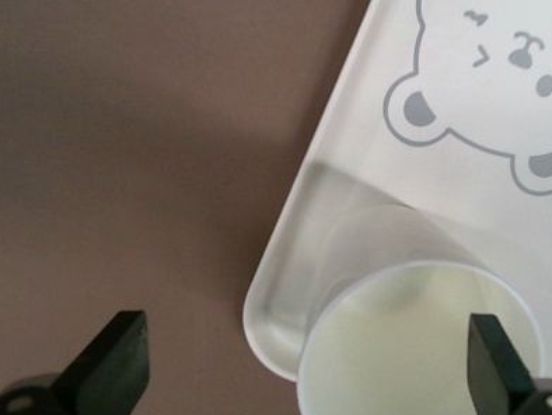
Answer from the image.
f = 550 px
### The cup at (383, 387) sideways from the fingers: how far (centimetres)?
My estimate is 2.5 centimetres to the right.

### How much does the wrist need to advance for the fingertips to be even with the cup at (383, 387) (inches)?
About 1.2 inches along the axis.

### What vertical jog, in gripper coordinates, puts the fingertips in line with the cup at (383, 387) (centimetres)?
Move 3.2 centimetres down.

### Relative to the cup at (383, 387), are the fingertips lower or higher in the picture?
The fingertips are higher in the picture.

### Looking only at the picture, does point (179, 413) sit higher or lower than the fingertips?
Point (179, 413) is lower in the picture.

